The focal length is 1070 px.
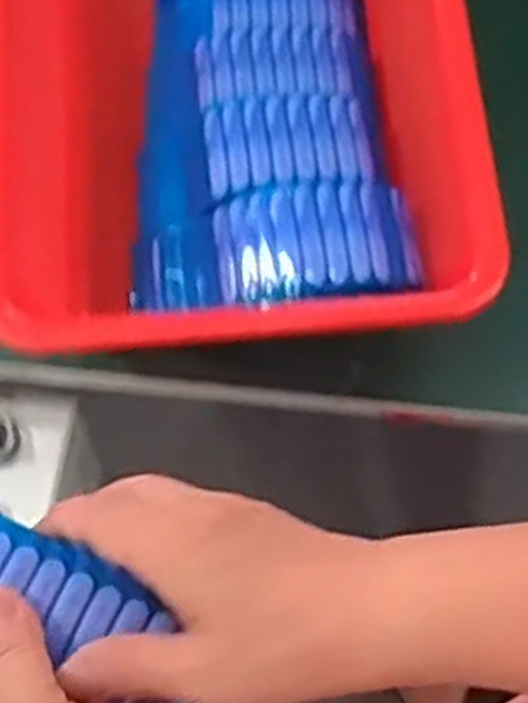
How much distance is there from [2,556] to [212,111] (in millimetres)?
289

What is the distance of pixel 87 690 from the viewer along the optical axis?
38.6cm

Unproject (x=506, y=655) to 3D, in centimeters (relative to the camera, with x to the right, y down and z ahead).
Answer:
(7.5, 9.5, 33.8)

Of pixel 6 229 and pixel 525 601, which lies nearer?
pixel 525 601

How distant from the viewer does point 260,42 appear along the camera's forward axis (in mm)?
618

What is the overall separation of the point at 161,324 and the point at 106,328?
1.08 inches

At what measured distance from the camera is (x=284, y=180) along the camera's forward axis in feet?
1.86

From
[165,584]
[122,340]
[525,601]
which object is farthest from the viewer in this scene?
[122,340]

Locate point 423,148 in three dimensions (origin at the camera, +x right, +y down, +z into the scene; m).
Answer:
(0.088, -0.112, 0.590)

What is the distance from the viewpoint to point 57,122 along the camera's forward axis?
0.61 m

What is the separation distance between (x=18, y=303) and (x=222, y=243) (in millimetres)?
109

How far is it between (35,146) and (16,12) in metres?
0.08

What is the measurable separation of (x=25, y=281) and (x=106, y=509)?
16.7cm

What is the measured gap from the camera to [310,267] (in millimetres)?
540

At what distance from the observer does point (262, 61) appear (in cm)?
60.8

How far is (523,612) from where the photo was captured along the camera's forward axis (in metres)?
0.34

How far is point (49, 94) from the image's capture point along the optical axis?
611 millimetres

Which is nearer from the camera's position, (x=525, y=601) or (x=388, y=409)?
(x=525, y=601)

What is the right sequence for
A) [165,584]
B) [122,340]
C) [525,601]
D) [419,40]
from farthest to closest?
[419,40], [122,340], [165,584], [525,601]

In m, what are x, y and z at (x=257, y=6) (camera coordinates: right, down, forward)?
(-0.004, -0.207, 0.640)

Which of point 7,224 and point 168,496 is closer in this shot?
point 168,496

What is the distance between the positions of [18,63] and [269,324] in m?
0.21

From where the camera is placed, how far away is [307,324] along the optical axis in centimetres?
52.8
